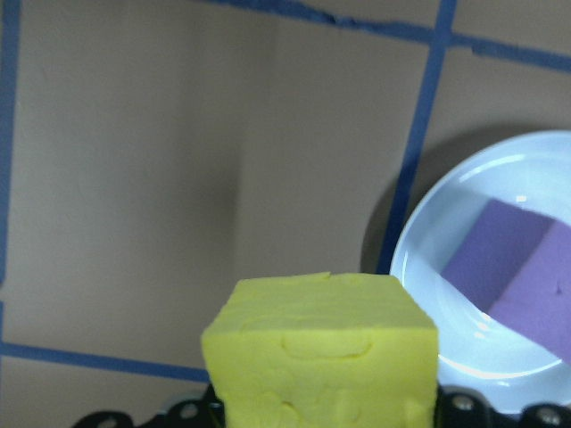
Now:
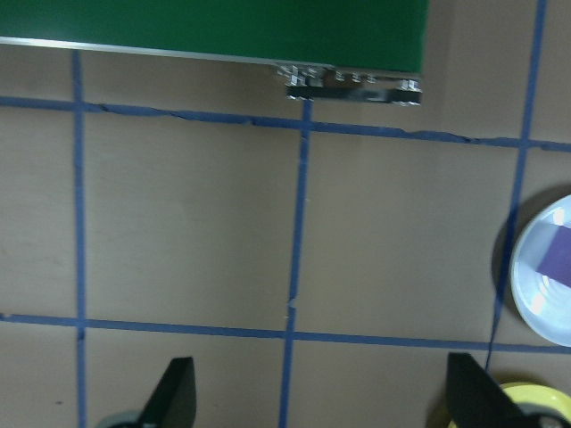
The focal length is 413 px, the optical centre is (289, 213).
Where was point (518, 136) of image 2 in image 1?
[432, 23]
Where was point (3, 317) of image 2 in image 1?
out of view
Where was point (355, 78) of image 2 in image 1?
out of view
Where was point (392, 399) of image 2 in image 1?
out of view
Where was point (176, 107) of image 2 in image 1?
out of view
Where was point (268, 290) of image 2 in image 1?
out of view
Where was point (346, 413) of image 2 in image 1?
out of view
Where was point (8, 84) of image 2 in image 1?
out of view
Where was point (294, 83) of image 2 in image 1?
out of view
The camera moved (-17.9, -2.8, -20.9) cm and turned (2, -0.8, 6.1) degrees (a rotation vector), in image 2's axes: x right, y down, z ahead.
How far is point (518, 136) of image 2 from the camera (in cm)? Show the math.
Same point in image 1: (432, 23)
Lens distortion: small
Corrected for the turn = (432, 23) rotated by (-2, 0.8, -6.1) degrees = (416, 25)
Disparity in y = 25 - 136 = -111 px
Pixels from centre = 25 - 213 = -188 px
Depth = (focal length * move down - pixels from centre * move ahead) / disparity = (413 * (-2.8) - (-188) * (-20.9)) / (-111) = (-1156.4 - 3929.2) / (-111) = -5085.6 / (-111) = 45.8 cm
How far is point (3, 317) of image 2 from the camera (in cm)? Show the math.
Same point in image 1: out of view, so can't triangulate
Depth by eye ~ 47.4 cm
